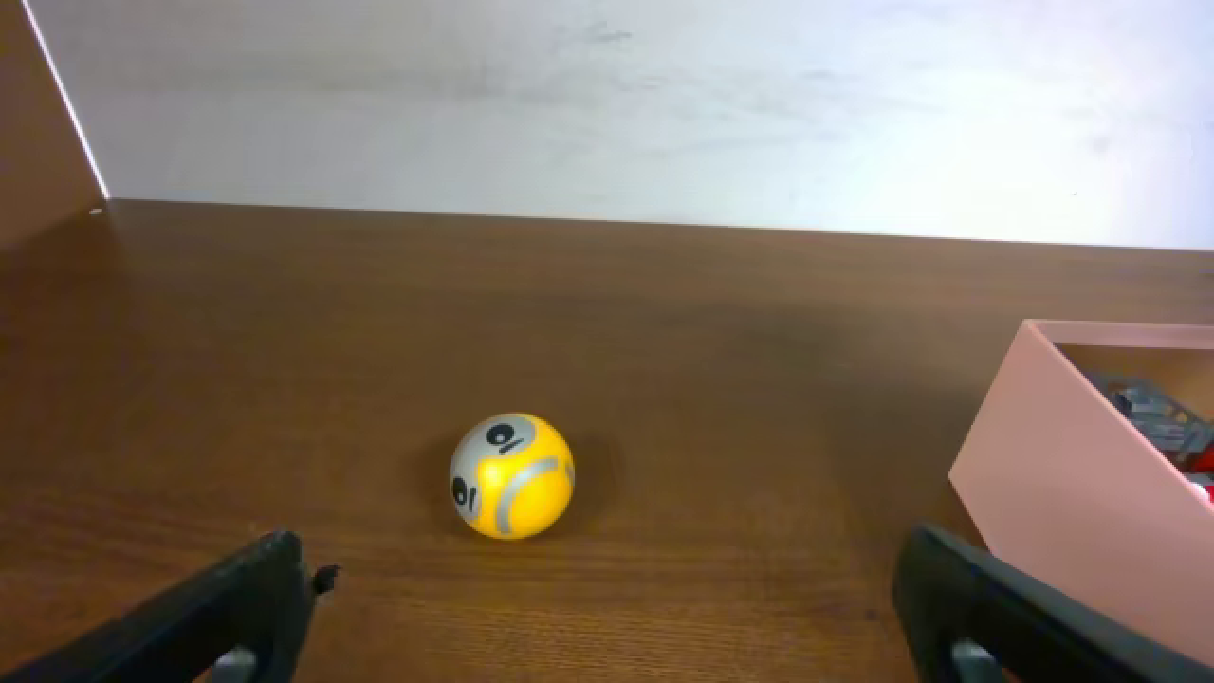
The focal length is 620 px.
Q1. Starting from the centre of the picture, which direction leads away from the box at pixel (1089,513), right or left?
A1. Left.

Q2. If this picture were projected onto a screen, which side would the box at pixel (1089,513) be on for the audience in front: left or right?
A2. Right.

